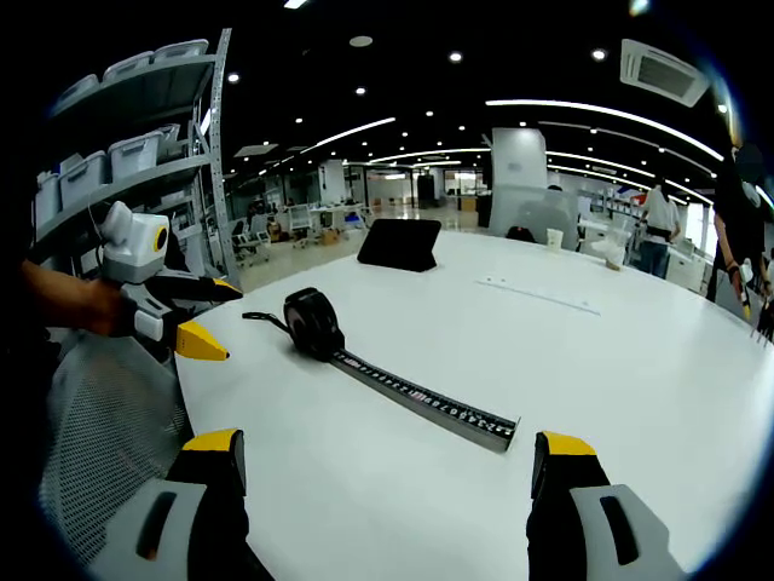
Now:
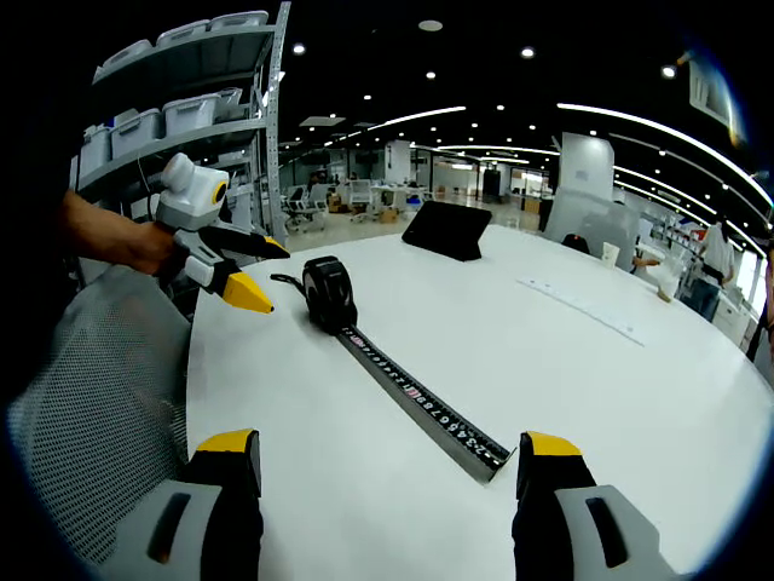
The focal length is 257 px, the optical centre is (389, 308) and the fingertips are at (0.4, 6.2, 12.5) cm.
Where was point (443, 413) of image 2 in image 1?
[450, 406]
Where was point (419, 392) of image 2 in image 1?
[423, 395]
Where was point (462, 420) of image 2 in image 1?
[469, 408]
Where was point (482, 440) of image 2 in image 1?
[491, 419]
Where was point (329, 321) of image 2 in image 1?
[320, 349]
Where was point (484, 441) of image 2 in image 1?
[492, 419]
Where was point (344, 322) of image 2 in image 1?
[333, 348]
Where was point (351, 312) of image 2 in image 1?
[338, 338]
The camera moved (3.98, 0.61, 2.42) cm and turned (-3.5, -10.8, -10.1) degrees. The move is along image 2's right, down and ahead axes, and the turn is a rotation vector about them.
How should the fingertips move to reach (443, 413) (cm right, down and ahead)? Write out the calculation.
Match in image 1: (450, 406)
Lens distortion: small
Without the rotation = (450, 406) rotated by (3.5, 10.8, 10.1) degrees = (484, 407)
Disparity in x = 484 - 443 = 41 px
Pixels from centre = 484 - 389 = 95 px
Depth = (focal length * move right - pixels from centre * move ahead) / disparity = (257 * 3.98 - 95 * 2.42) / 41 = (1022.86 - 229.9) / 41 = 792.96 / 41 = 19.3 cm
Right of the camera ≈ 4.3 cm
Down from the camera ≈ 8.5 cm
From the fingertips = (right, down, depth) - fingertips = (4.3, 8.5, 19.3) - (0.4, 6.2, 12.5) = (3.9, 2.3, 6.8) cm
If I closed now, would that point be between the fingertips? no
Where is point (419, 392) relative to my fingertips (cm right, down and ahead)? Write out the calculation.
Match in image 1: (423, 395)
Lens distortion: small
Without the rotation = (423, 395) rotated by (3.5, 10.8, 10.1) degrees = (458, 390)
Disparity in x = 458 - 419 = 39 px
Pixels from centre = 458 - 389 = 69 px
Depth = (focal length * move right - pixels from centre * move ahead) / disparity = (257 * 3.98 - 69 * 2.42) / 39 = (1022.86 - 166.98) / 39 = 855.88 / 39 = 21.9 cm
Right of the camera ≈ 2.6 cm
Down from the camera ≈ 7.5 cm
From the fingertips = (right, down, depth) - fingertips = (2.6, 7.5, 21.9) - (0.4, 6.2, 12.5) = (2.2, 1.3, 9.4) cm
If I closed now, would that point be between the fingertips? no
